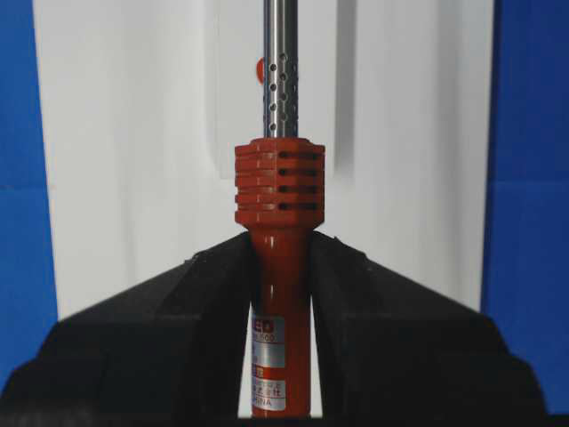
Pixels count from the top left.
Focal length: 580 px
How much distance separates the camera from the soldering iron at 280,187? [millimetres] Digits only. 146
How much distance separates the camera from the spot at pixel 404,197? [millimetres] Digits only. 301
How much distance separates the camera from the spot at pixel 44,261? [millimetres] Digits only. 293
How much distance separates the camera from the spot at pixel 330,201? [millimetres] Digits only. 299
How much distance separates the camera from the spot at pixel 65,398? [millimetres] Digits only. 67
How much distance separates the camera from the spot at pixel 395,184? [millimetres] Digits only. 300
